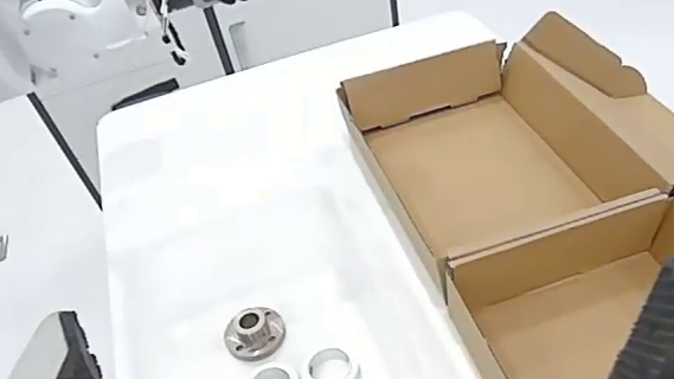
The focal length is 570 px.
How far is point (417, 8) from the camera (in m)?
2.37
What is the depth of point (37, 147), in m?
2.00
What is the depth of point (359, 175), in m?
0.66
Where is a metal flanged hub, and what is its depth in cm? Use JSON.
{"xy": [254, 333], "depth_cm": 50.5}
